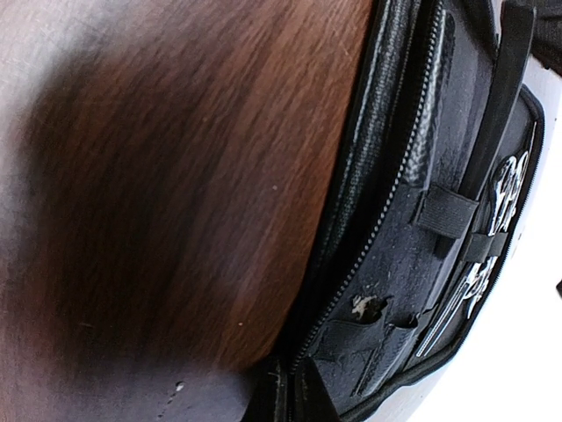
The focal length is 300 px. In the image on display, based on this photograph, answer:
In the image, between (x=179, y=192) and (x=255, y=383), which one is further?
(x=255, y=383)

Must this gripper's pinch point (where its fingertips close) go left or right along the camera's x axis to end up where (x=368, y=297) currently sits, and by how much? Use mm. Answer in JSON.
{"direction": "right", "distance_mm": 28}

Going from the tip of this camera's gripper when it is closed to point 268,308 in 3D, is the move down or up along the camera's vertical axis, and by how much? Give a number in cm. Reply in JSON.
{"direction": "up", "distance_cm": 2.7}

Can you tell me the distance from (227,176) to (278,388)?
0.199 ft

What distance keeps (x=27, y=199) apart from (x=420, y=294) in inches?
5.93

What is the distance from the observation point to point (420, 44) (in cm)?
6.8

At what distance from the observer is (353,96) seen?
0.07 meters

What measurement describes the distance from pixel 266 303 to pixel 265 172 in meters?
0.04

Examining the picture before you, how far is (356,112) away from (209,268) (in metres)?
0.05

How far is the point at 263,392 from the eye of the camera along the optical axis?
0.225 ft

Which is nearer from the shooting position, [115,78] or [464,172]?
[115,78]

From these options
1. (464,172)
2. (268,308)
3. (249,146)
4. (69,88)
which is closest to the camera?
(69,88)

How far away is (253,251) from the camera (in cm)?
7.0

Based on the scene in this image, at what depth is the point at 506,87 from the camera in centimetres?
8.9

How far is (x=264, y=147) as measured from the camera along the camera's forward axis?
0.203ft

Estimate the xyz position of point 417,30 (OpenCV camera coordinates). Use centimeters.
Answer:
(3.7, -5.0, 6.7)

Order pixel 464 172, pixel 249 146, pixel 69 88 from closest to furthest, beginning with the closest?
pixel 69 88
pixel 249 146
pixel 464 172

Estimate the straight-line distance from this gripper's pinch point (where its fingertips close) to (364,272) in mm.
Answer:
42

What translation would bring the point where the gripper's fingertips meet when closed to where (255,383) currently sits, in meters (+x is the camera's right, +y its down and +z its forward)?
(-0.012, 0.007, 0.000)

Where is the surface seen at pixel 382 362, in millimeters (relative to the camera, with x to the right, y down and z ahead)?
(50, 79, 134)

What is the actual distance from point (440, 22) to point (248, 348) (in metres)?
0.11

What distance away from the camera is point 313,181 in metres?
0.07

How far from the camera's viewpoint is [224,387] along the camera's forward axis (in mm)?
83

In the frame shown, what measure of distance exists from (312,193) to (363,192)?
0.01 m

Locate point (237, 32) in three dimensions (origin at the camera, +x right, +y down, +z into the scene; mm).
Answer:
(-9, -33, 48)

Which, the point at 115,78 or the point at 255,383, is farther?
the point at 255,383

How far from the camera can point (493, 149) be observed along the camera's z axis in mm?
102
